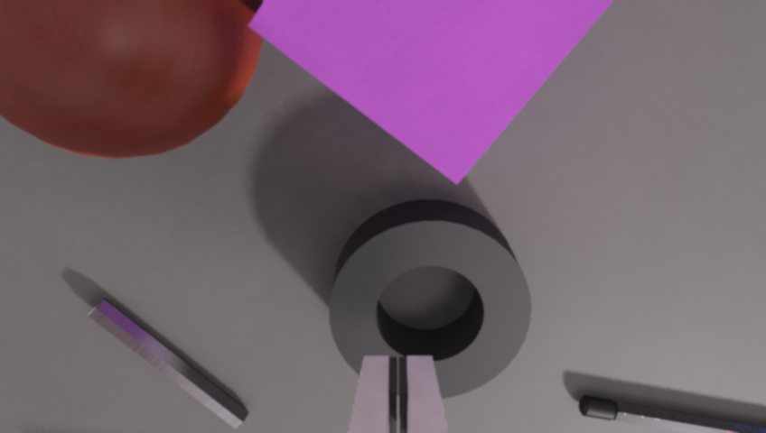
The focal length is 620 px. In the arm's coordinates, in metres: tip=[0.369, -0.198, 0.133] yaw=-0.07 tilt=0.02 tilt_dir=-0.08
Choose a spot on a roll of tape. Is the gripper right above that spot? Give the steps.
Roll of tape: at (440, 244)
Where the gripper would land: (395, 294)
Offset right in the picture ~ 0.012 m
Offset up in the picture ~ 0.026 m
Picture right, in the arm's axes = (cos(yaw), sin(yaw)) = (cos(-0.07), sin(-0.07)) = (0.998, -0.070)
Picture up, in the arm's axes = (-sin(yaw), cos(yaw)) = (0.070, 0.998)
Move = offset right * picture right + offset up * picture up = 0.012 * (0.998, -0.070) + 0.026 * (0.070, 0.998) = (0.014, 0.025) m
Goal = tip + move = (0.369, -0.198) + (0.014, 0.025) = (0.383, -0.173) m
Distance to move = sqrt(0.014**2 + 0.025**2) = 0.029 m
Lined up (within 0.02 m)? 0.029 >= 0.02, so no
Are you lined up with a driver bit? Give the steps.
Driver bit: at (168, 363)
Where the gripper would land: (395, 294)
Offset right in the picture ~ -0.075 m
Offset up in the picture ~ -0.020 m
Picture right, in the arm's axes = (cos(yaw), sin(yaw)) = (cos(-0.07), sin(-0.07)) = (0.998, -0.070)
Picture up, in the arm's axes = (-sin(yaw), cos(yaw)) = (0.070, 0.998)
Move = offset right * picture right + offset up * picture up = -0.075 * (0.998, -0.070) + (-0.020) * (0.070, 0.998) = (-0.076, -0.015) m
Goal = tip + move = (0.369, -0.198) + (-0.076, -0.015) = (0.293, -0.213) m
Distance to move = sqrt((-0.076)**2 + (-0.015)**2) = 0.077 m
Lined up (within 0.02 m)? 0.077 >= 0.02, so no
